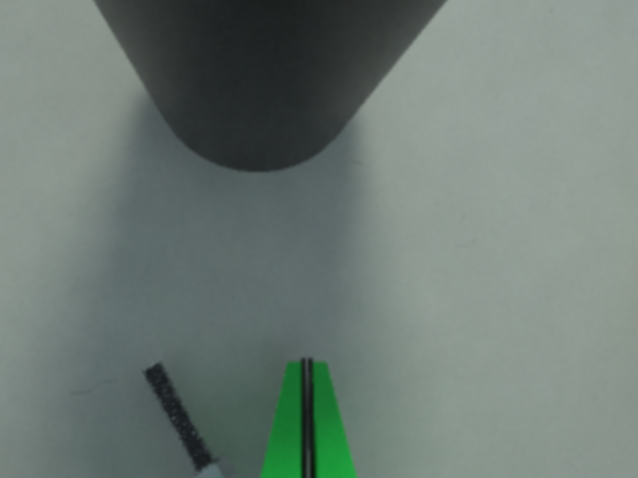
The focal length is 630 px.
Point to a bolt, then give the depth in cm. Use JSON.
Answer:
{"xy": [191, 436], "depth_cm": 15.7}

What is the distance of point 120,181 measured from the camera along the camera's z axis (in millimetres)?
174

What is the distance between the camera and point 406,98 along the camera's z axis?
0.19 metres

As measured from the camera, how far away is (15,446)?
157 mm

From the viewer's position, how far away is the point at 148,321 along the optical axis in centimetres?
16.7

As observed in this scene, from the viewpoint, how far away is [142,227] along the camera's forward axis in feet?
0.57

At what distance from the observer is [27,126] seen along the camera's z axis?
0.17m

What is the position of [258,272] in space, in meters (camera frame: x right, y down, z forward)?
(-0.017, 0.009, 0.174)

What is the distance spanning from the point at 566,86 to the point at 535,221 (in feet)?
0.16

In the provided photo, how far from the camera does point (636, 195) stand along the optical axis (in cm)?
19.4

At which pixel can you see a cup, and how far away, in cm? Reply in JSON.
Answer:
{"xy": [262, 1], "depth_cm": 7.8}

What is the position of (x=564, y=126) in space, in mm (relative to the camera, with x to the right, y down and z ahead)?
(77, -36, 197)

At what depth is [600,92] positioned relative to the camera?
201 millimetres
